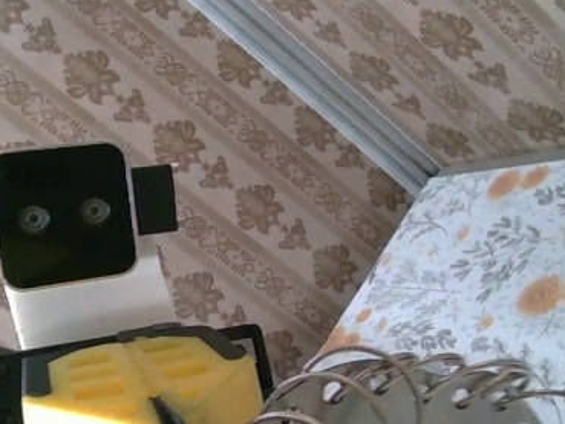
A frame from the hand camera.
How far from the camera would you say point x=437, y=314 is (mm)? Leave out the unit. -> 622
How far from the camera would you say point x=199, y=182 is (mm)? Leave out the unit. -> 768
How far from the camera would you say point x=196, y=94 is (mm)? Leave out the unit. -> 770
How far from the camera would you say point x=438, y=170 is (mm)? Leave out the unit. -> 862
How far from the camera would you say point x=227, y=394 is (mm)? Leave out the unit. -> 115
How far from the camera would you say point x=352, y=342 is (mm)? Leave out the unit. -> 706
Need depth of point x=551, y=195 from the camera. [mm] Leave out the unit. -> 605
